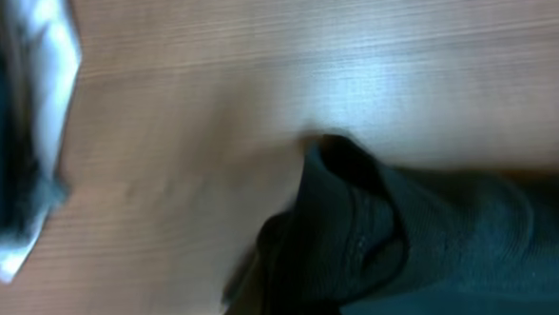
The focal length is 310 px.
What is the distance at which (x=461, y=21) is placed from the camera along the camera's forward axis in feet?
0.768

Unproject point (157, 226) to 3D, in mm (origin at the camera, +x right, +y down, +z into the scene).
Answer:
(-105, 59, 267)

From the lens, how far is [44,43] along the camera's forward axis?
234 mm

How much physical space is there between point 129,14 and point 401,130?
0.770 ft

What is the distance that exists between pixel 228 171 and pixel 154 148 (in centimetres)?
6.4

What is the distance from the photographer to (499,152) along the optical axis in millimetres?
246

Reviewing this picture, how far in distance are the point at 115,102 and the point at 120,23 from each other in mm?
62

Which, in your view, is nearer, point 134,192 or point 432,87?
point 432,87

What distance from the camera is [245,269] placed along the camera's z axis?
26.9 cm

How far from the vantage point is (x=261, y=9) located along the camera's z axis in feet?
0.786

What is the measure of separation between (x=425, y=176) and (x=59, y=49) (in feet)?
1.002

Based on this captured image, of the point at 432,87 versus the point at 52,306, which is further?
the point at 52,306

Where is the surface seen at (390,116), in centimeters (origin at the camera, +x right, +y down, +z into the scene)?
(8.9, -3.3, 24.6)

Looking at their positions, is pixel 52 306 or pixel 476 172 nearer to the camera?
pixel 476 172

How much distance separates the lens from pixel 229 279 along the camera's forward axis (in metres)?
0.271

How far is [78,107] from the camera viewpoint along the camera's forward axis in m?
0.256

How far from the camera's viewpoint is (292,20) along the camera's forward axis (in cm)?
24.0

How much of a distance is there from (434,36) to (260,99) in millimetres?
145

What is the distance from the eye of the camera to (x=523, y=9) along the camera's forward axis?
23.1 cm

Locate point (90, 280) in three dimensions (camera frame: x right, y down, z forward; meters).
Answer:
(-0.169, 0.110, 0.277)

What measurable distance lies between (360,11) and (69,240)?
310 millimetres
